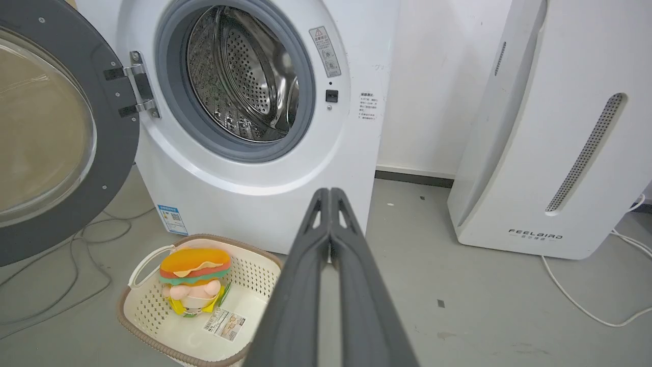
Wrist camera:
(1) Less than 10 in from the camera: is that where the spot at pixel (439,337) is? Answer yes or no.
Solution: no
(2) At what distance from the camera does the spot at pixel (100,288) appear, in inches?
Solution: 25.8 in
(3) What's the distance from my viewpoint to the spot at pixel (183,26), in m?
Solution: 0.475 m
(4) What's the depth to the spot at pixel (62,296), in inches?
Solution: 24.8 in
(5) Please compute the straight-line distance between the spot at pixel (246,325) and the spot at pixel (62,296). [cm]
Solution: 52.0 cm
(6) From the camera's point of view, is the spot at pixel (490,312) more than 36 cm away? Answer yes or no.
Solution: yes
